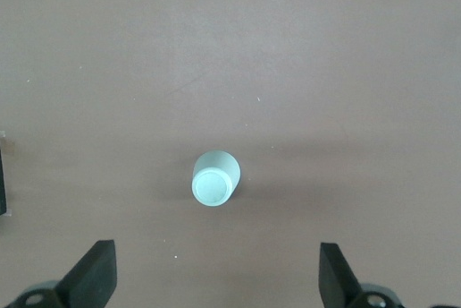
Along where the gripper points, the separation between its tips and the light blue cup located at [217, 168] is 12.1 inches.
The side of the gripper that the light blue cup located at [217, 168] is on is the left.
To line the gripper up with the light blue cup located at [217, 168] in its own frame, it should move 0.9 inches left and 1.4 inches down.
